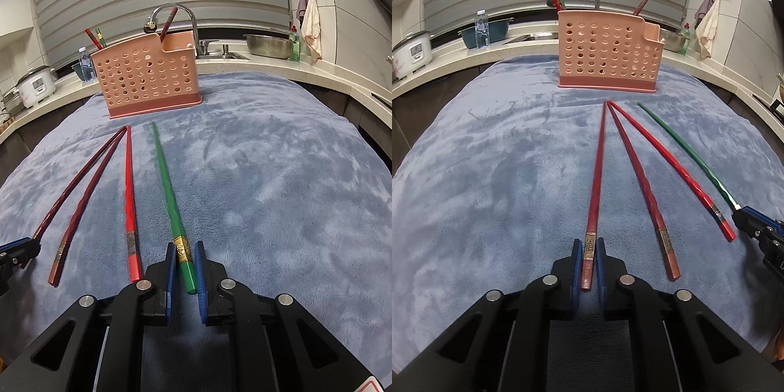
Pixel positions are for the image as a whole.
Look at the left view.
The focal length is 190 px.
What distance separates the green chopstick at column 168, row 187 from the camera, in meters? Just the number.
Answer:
0.163
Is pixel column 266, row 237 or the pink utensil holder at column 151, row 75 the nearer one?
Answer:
pixel column 266, row 237
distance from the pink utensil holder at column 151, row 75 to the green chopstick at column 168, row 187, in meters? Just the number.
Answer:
0.223
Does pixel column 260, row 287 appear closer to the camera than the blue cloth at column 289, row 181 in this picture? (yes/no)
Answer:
yes
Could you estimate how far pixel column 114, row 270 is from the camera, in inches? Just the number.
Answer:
4.5
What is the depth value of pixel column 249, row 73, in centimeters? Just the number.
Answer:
45.6
